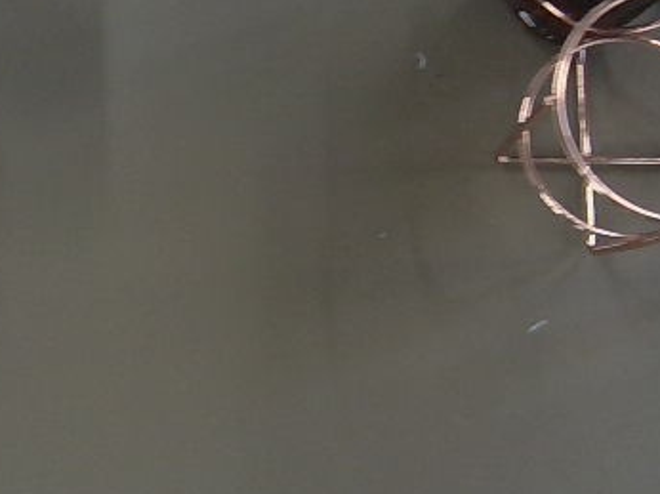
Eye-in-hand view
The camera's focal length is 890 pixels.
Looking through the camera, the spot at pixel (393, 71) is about 45.1 cm away.
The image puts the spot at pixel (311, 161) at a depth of 44.6 cm.
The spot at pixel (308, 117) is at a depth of 44.8 cm.
